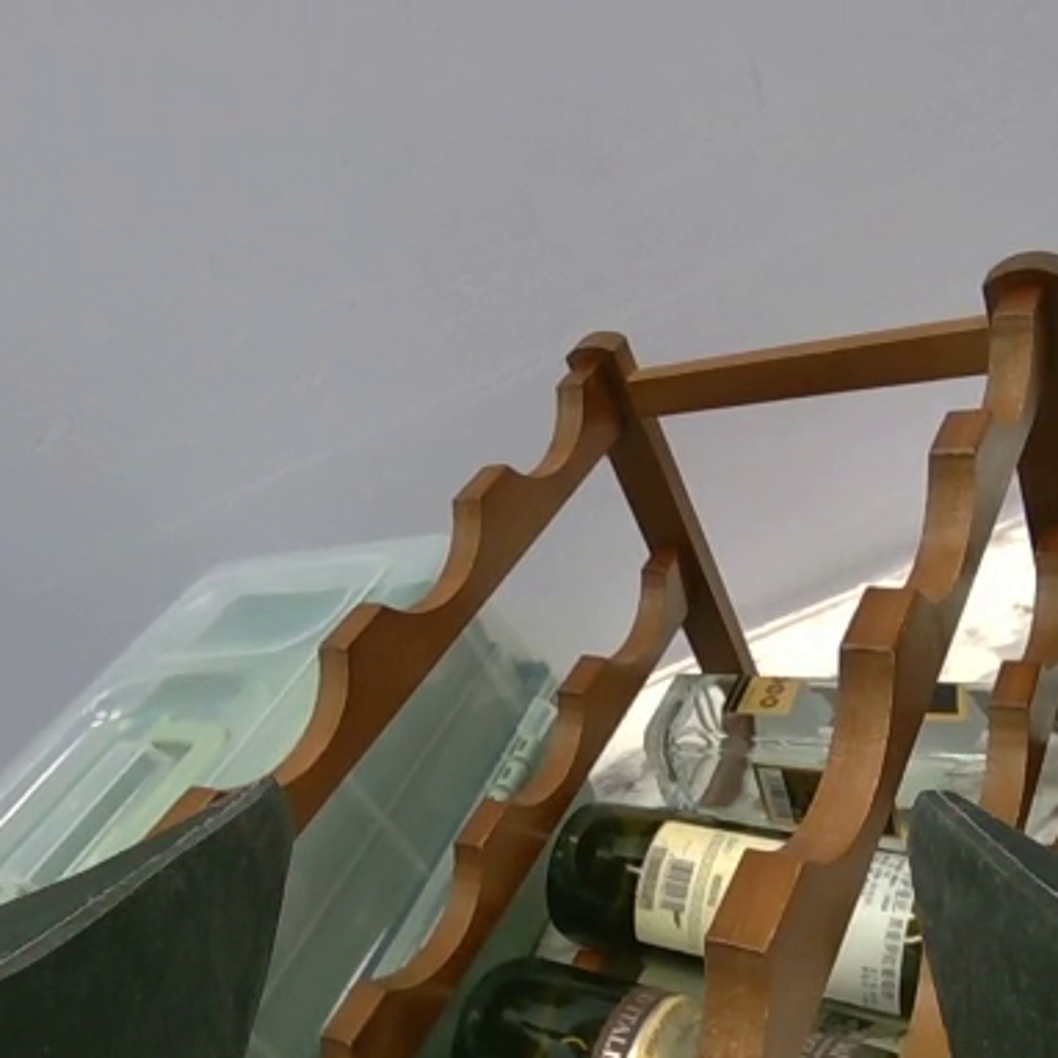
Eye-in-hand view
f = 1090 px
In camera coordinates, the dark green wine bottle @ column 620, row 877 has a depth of 20 inches.
